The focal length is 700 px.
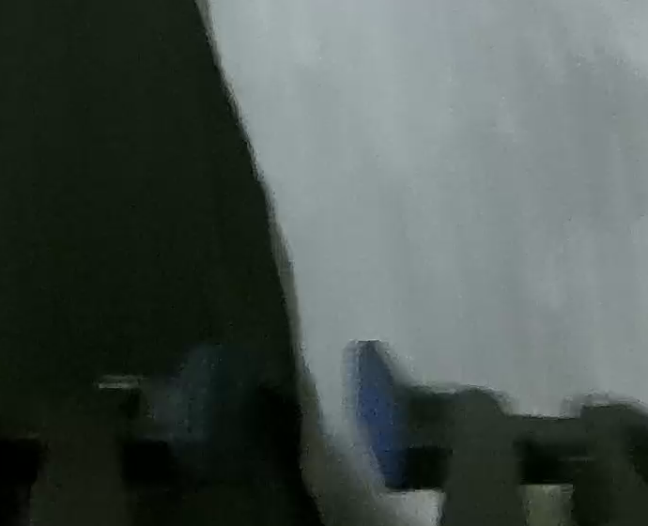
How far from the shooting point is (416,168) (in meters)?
0.205

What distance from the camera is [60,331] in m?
0.232

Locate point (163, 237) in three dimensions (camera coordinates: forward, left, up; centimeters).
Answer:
(23.1, 5.4, 0.8)

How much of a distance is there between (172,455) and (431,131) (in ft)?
0.470

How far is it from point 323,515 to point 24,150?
8.23 inches

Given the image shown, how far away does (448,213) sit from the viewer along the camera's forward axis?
195 mm

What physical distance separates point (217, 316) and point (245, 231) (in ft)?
0.093

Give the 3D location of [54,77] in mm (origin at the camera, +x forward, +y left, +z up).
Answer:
(295, 124, 84)

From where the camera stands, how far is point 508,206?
0.189 meters

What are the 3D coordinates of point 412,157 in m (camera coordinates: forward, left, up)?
(0.207, -0.027, 0.031)

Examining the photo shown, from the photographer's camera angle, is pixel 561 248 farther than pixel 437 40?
No

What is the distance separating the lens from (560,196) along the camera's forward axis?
0.602ft

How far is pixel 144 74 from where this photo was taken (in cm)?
26.8

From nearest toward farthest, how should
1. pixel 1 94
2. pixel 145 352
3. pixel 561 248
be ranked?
pixel 561 248 → pixel 145 352 → pixel 1 94

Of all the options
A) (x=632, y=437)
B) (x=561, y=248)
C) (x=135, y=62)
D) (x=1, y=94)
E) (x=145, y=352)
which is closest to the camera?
(x=632, y=437)

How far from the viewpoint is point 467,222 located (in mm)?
192

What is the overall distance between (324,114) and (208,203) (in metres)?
0.048

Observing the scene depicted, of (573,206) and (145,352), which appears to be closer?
(573,206)

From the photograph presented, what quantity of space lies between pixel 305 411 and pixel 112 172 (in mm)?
125

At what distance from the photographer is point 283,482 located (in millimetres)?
164

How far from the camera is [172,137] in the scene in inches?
9.72

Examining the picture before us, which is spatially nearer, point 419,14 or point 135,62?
point 419,14

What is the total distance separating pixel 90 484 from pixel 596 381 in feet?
0.422
